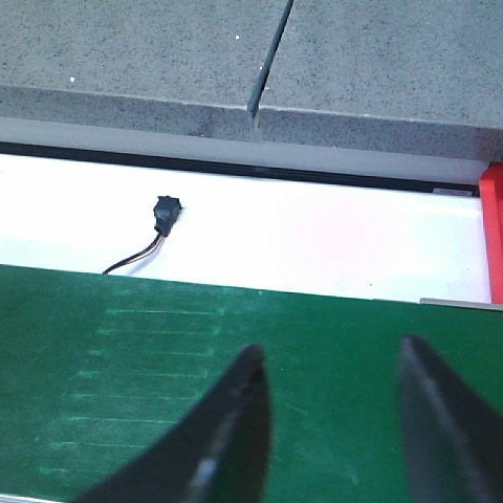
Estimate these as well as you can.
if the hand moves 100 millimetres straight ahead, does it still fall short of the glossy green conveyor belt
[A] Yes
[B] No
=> [A] Yes
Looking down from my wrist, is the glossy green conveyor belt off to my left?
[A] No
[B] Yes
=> [B] Yes
